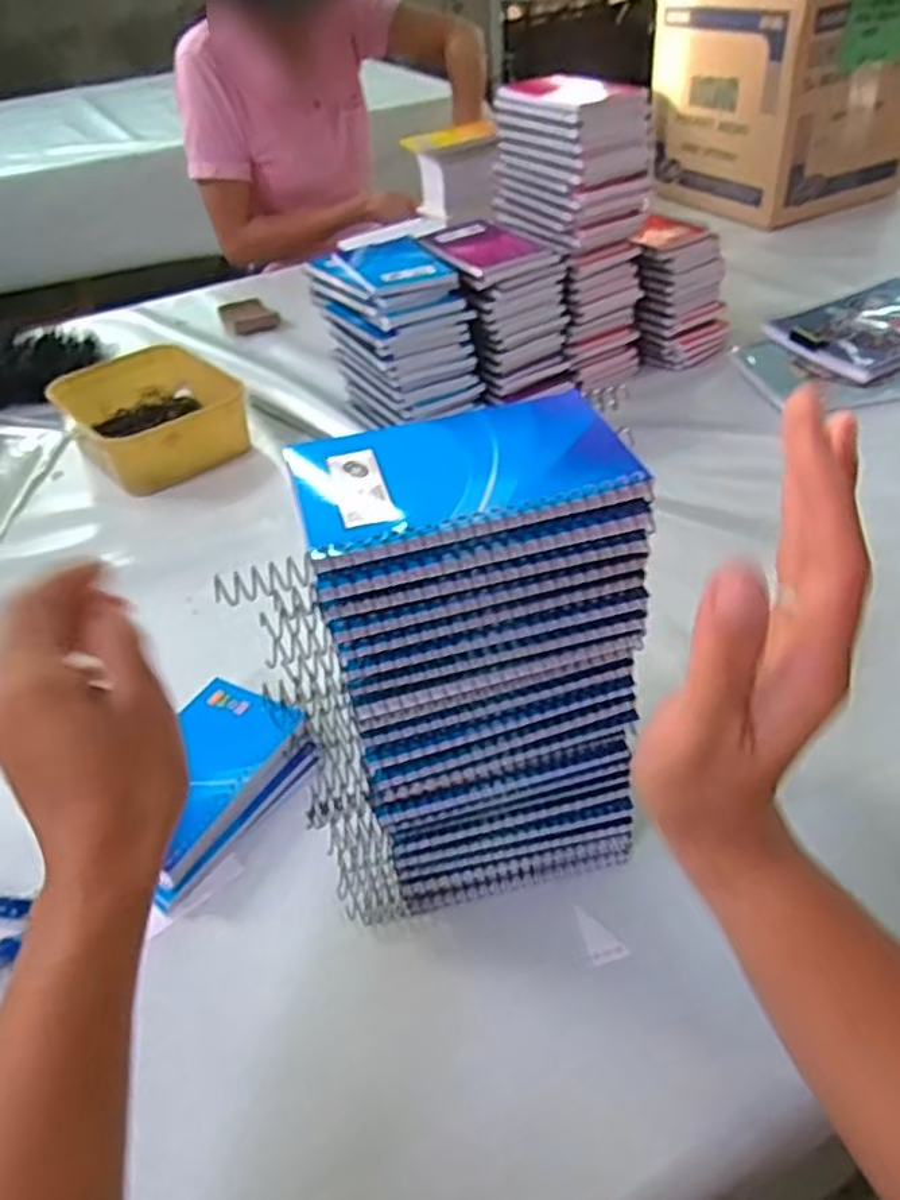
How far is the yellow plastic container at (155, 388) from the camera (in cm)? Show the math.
Edge pixels: (78, 446), (242, 386)
Actual span ≈ 18.8 cm
Apparent span = √((242 − 78)² + (446 − 386)²) = 175 px
Focal length ≈ 800 px
Depth = focal length × actual span ÷ apparent span = 800 × 18.8 ÷ 175 = 85.9 cm
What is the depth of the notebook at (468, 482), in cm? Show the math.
Edge pixels: (298, 512), (617, 435)
Actual span ≈ 13.0 cm
Apparent span = √((617 − 298)² + (512 − 435)²) = 328 px
Depth = focal length × actual span ÷ apparent span = 800 × 13.0 ÷ 328 = 31.7 cm
